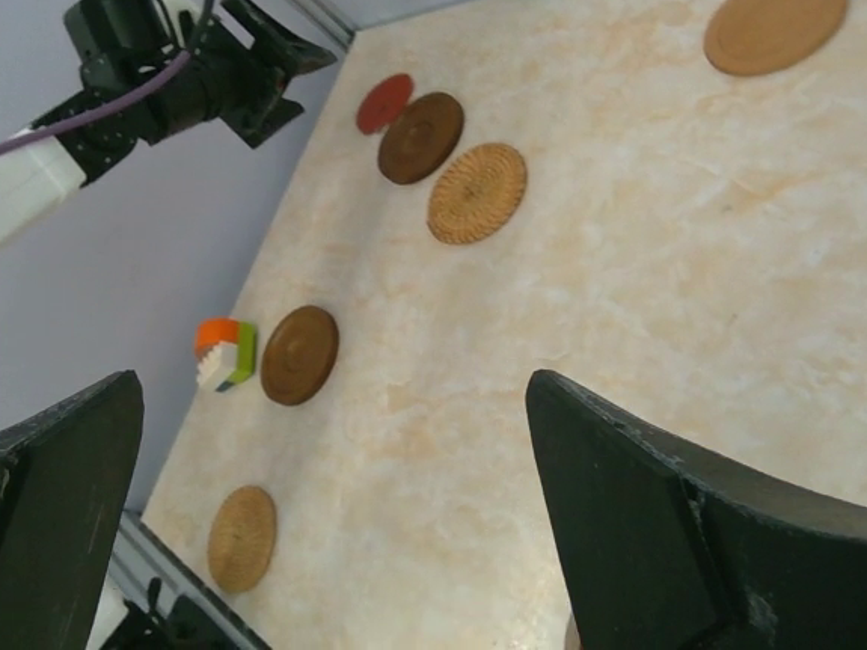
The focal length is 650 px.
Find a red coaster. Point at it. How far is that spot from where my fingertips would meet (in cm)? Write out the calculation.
Where the fingertips would meet: at (334, 382), depth ≈ 14.9 cm
Red coaster: at (385, 103), depth ≈ 78.4 cm
Forward = object depth - fingertip depth = 78.4 - 14.9 = 63.5 cm
Right of the fingertips ≈ 4.4 cm
Down from the fingertips ≈ -24.8 cm
Straight-line distance = √(forward² + right² + down²) = √(63.5² + 4.4² + (-24.8)²) = 68.3 cm
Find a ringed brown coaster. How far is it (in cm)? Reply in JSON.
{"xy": [775, 23], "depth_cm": 47.0}
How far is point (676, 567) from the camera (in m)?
0.08
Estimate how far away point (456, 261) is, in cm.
60.2
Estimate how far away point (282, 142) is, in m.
0.92
